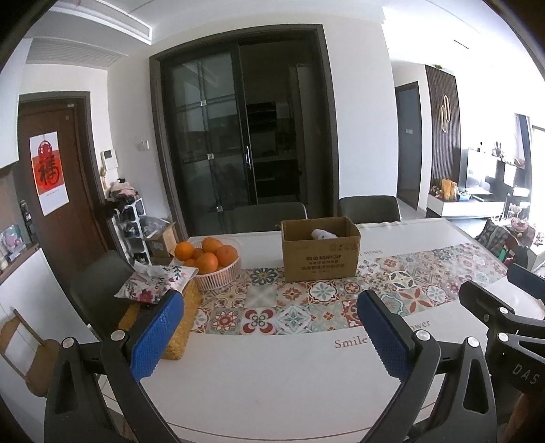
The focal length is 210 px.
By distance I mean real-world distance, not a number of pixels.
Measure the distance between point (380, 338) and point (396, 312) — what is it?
0.514 m

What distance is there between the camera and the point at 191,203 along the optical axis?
1954 millimetres

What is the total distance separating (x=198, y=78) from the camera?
4.634 feet

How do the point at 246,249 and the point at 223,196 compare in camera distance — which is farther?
the point at 223,196

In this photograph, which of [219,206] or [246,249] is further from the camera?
[219,206]

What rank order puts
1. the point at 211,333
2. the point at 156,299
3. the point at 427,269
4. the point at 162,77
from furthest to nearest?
the point at 162,77 > the point at 427,269 > the point at 211,333 > the point at 156,299

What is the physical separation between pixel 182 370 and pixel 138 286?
0.808 ft

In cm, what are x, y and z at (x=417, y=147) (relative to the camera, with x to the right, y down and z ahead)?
(235.7, -134.9, 254.2)

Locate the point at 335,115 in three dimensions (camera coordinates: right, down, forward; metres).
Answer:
(0.526, -0.936, 1.447)

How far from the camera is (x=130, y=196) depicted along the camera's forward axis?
1.624 meters

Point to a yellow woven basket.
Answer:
[180,327]

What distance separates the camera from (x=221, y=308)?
1.876 feet

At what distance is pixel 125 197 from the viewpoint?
1568 millimetres

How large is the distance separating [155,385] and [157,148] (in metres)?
1.851

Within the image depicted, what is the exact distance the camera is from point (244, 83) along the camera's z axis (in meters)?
1.594

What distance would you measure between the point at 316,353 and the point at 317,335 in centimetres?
5.4

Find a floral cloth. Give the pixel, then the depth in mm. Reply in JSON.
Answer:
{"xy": [153, 283], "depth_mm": 478}

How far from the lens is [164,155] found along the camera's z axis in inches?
64.43

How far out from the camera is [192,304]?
1.778ft
